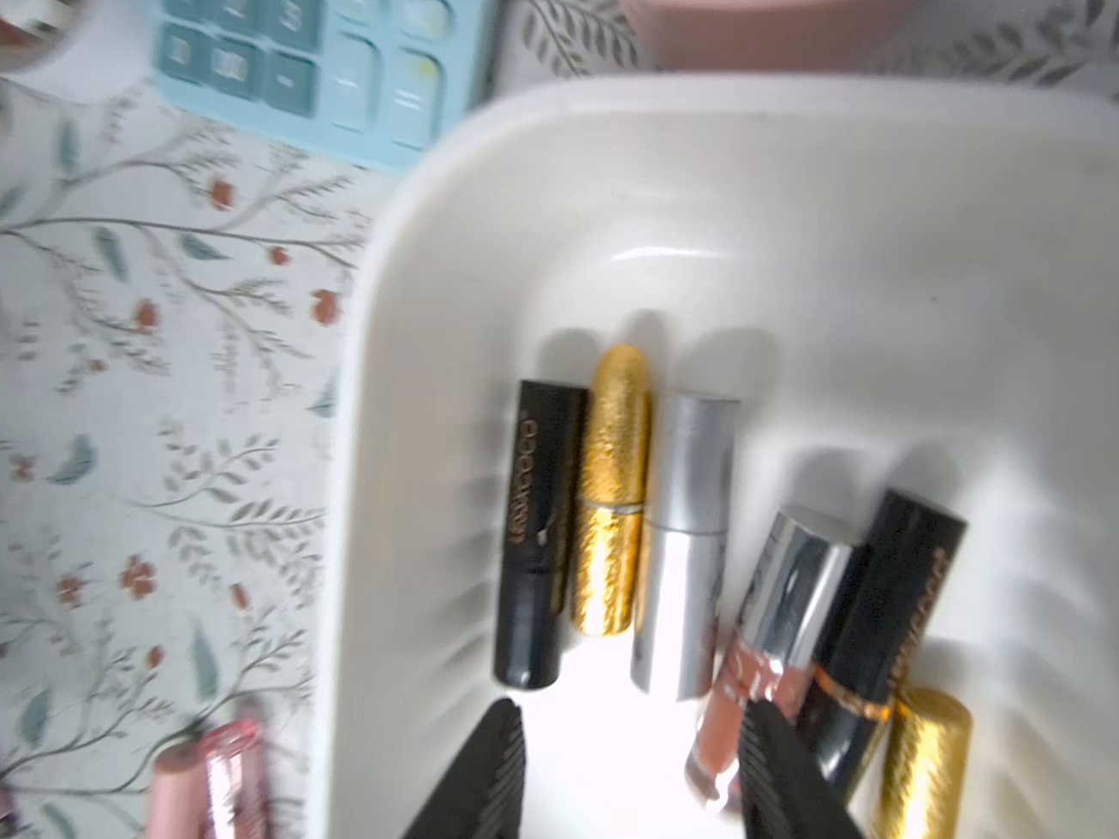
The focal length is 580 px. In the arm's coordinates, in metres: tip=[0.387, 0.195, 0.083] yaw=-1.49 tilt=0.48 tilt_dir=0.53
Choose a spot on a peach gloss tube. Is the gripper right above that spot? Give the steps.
Peach gloss tube: pixel (770, 641)
Where the gripper would land: (690, 611)
Offset right in the image: about 0.020 m
Offset up in the image: about -0.005 m
Image right, in the arm's axes = (cos(yaw), sin(yaw)) = (cos(-1.49), sin(-1.49)) = (0.081, -0.997)
Image up, in the arm's axes = (-sin(yaw), cos(yaw)) = (0.997, 0.081)
Move = offset right * image right + offset up * image up = 0.020 * (0.081, -0.997) + (-0.005) * (0.997, 0.081) = (-0.003, -0.020) m
Target = tip + move = (0.387, 0.195) + (-0.003, -0.020) = (0.384, 0.175) m
Distance to move = sqrt((-0.003)^2 + (-0.020)^2) = 0.02022 m
Lined up (within 0.02 m)? 0.02022 >= 0.02, so no
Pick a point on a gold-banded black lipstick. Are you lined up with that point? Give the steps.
Gold-banded black lipstick: pixel (885, 615)
Where the gripper would land: (690, 611)
Offset right in the image: about 0.046 m
Offset up in the image: about 0.004 m
Image right, in the arm's axes = (cos(yaw), sin(yaw)) = (cos(-1.49), sin(-1.49)) = (0.081, -0.997)
Image up, in the arm's axes = (-sin(yaw), cos(yaw)) = (0.997, 0.081)
Move = offset right * image right + offset up * image up = 0.046 * (0.081, -0.997) + 0.004 * (0.997, 0.081) = (0.008, -0.046) m
Target = tip + move = (0.387, 0.195) + (0.008, -0.046) = (0.395, 0.149) m
Distance to move = sqrt(0.008^2 + (-0.046)^2) = 0.047 m
Lined up (within 0.02 m)? 0.047 >= 0.02, so no
